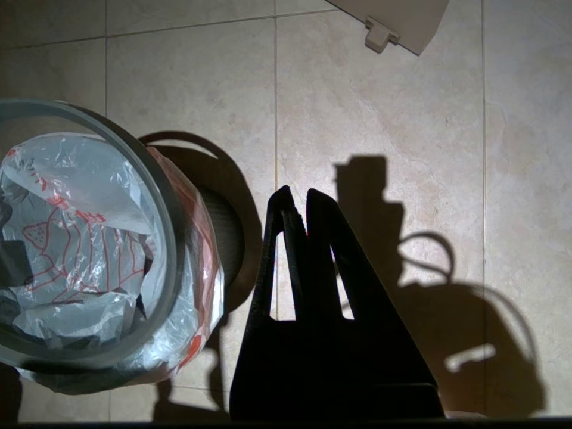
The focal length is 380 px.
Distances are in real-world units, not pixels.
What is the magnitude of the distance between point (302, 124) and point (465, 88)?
0.794ft

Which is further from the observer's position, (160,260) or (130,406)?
(130,406)

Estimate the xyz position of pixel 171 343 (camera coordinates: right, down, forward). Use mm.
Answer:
(-113, 126, 369)

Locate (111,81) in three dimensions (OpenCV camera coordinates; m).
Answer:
(-0.316, -0.239, 0.678)

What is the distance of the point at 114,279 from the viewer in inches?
16.75

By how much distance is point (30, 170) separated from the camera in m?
0.394

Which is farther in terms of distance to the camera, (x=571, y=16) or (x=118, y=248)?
(x=571, y=16)

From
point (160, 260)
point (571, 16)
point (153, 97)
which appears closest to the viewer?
point (160, 260)

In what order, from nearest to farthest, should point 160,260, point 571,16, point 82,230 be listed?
point 160,260, point 82,230, point 571,16

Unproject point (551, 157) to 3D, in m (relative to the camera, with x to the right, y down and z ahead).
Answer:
(0.368, -0.080, 0.540)

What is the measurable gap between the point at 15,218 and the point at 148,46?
0.396 m

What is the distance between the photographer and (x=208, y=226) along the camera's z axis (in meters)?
0.393

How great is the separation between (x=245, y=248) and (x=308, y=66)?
1.008 feet

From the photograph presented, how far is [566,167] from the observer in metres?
0.537

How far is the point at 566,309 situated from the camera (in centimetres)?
53.7

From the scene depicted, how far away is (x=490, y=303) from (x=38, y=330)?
585 mm

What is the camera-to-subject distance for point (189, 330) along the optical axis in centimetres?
37.2

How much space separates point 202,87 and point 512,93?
1.548 feet

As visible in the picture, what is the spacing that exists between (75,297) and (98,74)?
44.9 cm

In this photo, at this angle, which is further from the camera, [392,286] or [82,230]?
[392,286]

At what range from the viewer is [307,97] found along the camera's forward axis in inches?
23.82

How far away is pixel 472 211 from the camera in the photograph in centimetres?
55.9

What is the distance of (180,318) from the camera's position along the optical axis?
1.205 ft
